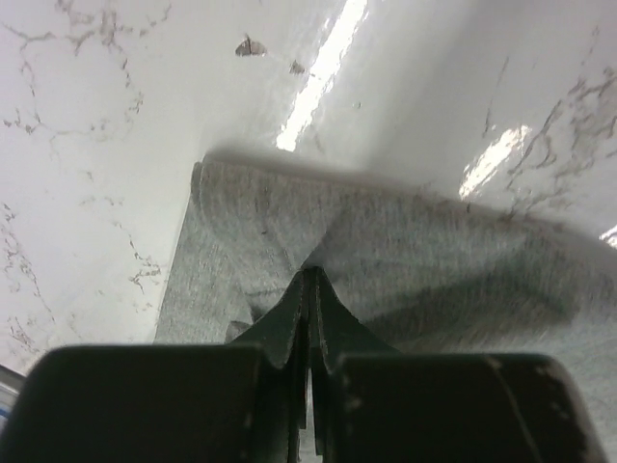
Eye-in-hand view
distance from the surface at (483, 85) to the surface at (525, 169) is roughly 2.8 centimetres
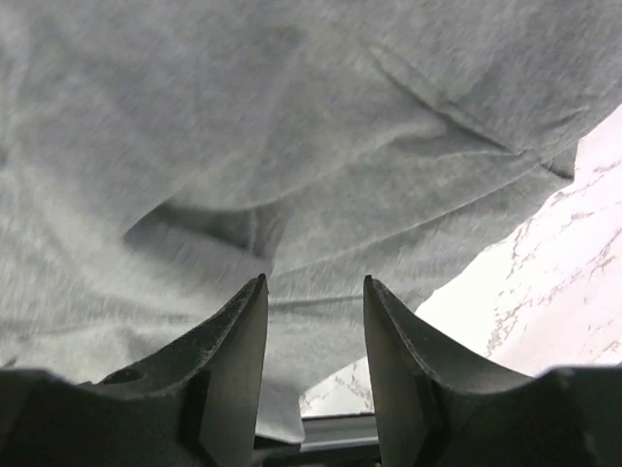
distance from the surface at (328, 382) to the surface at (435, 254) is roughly 12.7 centimetres
